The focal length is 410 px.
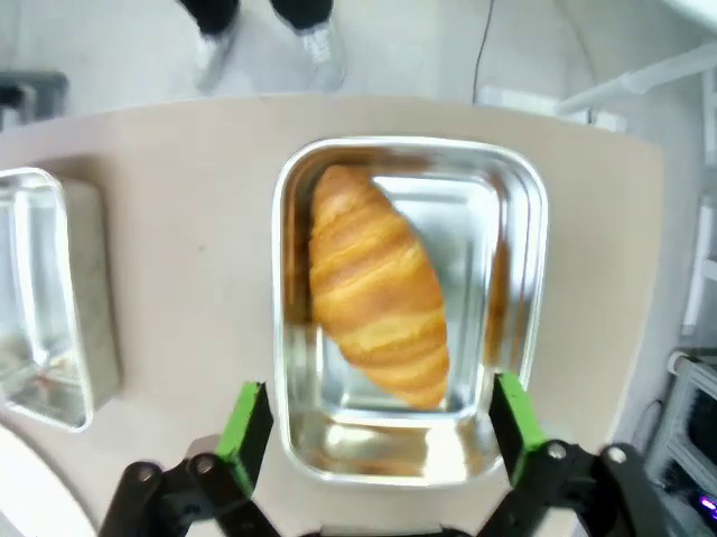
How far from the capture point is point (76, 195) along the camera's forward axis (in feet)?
0.68

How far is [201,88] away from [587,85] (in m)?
1.14

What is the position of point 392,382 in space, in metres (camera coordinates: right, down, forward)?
(0.018, 0.057, 0.215)

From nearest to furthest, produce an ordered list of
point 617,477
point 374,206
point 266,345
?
point 617,477, point 374,206, point 266,345

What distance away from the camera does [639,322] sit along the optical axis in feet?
0.78

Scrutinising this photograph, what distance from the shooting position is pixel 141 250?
0.817 ft

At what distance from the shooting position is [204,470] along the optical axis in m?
0.10

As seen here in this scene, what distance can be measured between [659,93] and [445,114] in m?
1.26

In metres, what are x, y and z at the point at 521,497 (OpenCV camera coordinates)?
(0.044, 0.060, 0.092)

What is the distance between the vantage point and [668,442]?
99.8 centimetres

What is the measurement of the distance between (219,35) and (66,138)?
96.2 centimetres

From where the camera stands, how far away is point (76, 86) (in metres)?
1.08

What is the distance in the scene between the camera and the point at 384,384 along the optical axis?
218mm

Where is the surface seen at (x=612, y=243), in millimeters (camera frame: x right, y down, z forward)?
(164, -22, 227)

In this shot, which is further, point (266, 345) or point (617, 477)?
point (266, 345)

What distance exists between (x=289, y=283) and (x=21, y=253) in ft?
0.83

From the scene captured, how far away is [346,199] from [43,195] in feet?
0.80

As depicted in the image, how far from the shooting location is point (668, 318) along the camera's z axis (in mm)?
1069

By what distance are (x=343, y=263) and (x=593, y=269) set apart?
162 mm

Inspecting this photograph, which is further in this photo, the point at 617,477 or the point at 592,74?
the point at 592,74

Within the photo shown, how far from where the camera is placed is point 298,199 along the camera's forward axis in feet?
0.66

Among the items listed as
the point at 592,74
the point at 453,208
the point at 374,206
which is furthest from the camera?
the point at 592,74

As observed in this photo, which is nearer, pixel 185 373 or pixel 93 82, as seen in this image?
pixel 185 373
